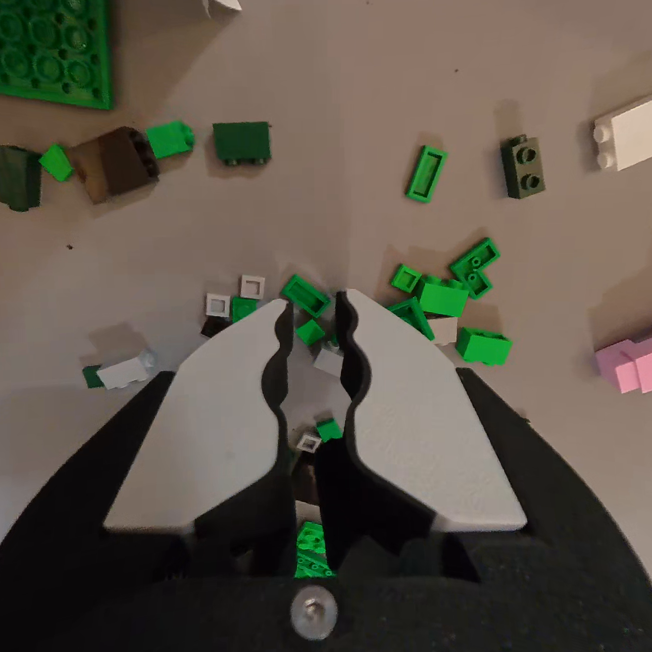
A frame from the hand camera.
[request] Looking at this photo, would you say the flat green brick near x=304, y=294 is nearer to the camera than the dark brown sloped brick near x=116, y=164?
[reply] no
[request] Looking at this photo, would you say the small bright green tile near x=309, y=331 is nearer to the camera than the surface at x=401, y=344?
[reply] no
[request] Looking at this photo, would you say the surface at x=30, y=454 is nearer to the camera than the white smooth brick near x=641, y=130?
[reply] no
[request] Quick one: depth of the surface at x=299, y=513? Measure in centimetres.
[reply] 18.4 centimetres
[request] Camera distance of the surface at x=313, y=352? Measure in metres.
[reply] 0.155 metres
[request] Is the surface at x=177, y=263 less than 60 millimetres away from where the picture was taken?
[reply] no
